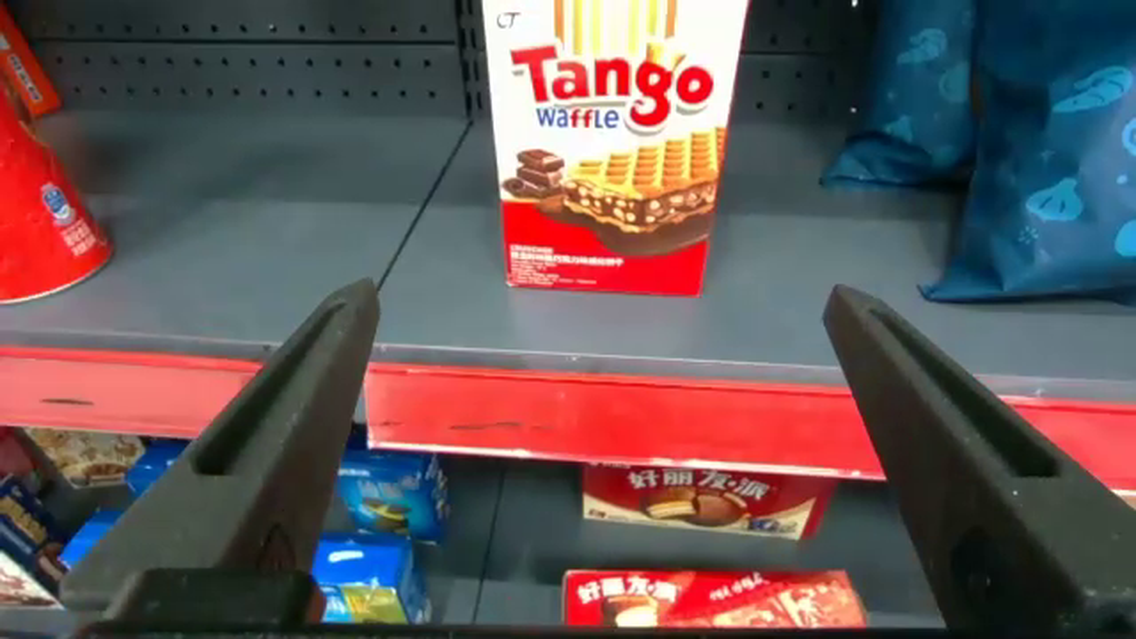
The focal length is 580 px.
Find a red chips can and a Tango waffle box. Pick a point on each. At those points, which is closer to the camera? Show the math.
Red chips can: pixel (54, 240), depth ≈ 30.0 cm
Tango waffle box: pixel (613, 70), depth ≈ 24.8 cm
Depths: 24.8 < 30.0
Closer to the camera: Tango waffle box
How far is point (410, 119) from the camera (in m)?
0.504
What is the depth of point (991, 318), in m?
0.280
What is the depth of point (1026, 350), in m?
0.261
